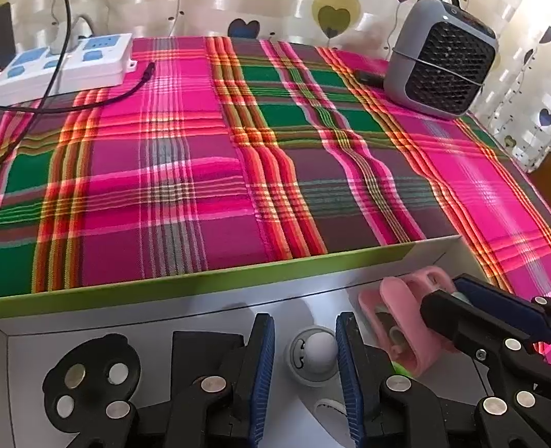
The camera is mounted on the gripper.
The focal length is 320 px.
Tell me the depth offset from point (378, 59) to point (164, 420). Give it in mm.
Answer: -347mm.
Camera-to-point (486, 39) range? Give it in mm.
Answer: 239mm.
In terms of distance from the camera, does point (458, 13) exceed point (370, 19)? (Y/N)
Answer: N.
